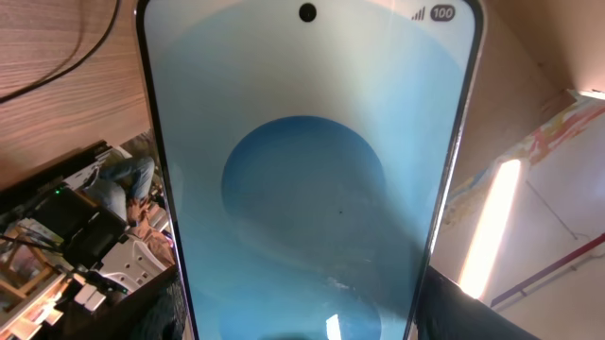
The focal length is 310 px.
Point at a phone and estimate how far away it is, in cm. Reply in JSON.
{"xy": [307, 90], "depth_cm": 6.8}
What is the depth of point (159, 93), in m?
0.068
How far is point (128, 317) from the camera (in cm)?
6.2
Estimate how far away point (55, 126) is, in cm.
38.5
